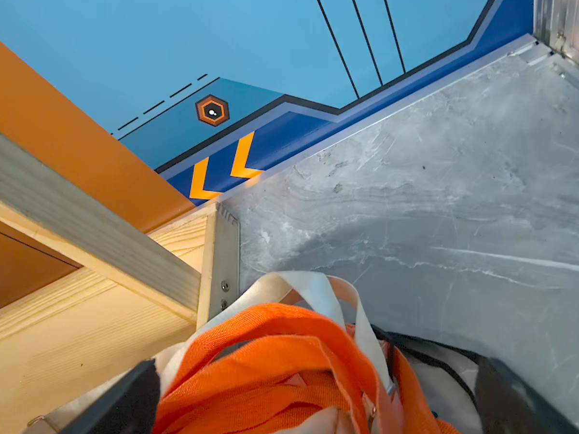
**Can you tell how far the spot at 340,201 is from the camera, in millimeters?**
The camera is 402 millimeters from the spot at 340,201.

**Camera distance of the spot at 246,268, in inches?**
About 16.7 inches.

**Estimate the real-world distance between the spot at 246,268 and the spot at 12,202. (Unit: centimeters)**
I'd say 24.1 centimeters.

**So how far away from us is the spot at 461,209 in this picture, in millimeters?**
317 millimeters.

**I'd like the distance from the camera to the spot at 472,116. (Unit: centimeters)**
It's about 36.4 centimeters away.

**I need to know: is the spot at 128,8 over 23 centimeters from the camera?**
yes

